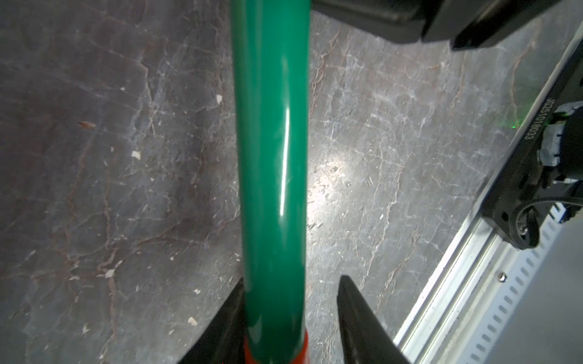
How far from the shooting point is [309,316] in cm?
15.3

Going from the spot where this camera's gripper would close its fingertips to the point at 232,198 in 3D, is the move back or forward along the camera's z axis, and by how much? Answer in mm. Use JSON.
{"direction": "forward", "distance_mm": 32}

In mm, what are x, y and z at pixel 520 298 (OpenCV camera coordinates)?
(245, 122, 219)

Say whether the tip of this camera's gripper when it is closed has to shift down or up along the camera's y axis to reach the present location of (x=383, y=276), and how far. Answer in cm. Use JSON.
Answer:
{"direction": "down", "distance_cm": 2.5}

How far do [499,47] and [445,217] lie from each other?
0.142 meters

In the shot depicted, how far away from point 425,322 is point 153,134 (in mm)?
259

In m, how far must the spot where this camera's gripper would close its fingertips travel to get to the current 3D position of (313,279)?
0.060

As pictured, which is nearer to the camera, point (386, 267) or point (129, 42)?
point (129, 42)

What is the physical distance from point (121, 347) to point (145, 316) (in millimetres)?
21

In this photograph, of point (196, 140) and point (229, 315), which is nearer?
point (229, 315)

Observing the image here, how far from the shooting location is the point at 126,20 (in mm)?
103

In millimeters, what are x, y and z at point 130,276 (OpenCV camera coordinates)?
(-93, 53, 117)

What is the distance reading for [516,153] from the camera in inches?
7.45

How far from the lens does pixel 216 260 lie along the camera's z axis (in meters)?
0.129

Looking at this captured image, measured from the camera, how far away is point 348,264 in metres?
0.156

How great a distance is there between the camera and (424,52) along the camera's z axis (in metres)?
0.152

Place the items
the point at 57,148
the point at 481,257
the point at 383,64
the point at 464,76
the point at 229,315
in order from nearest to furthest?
the point at 229,315 < the point at 57,148 < the point at 383,64 < the point at 464,76 < the point at 481,257

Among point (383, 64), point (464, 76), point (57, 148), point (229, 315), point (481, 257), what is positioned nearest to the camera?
point (229, 315)

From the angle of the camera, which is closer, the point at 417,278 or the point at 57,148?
the point at 57,148

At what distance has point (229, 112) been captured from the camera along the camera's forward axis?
121 mm

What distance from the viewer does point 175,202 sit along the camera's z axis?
119 mm

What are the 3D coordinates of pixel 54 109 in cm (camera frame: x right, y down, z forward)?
(-11.7, -3.1, 10.0)

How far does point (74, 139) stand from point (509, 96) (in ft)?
1.043

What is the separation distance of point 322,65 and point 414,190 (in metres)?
0.116

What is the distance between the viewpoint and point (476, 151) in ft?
0.586

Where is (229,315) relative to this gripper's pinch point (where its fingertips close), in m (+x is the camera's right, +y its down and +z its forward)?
(-0.021, -0.009, -0.029)

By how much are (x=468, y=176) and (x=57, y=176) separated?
284 millimetres
